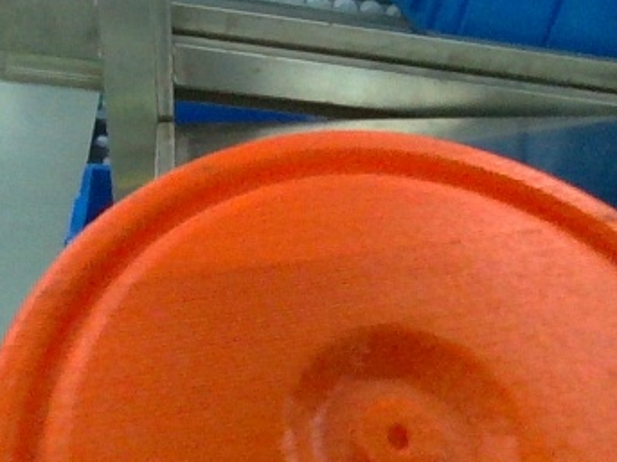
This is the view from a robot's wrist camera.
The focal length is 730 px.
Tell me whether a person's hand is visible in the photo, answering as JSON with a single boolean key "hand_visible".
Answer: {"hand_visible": false}
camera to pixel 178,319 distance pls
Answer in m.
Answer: 0.081 metres
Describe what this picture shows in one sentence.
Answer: A large round orange object with a raised rim and a small hole in its recessed middle fills the foreground, with a metal frame, blue plastic containers and some small whitish round items behind it.
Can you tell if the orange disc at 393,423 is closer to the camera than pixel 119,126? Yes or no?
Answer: yes
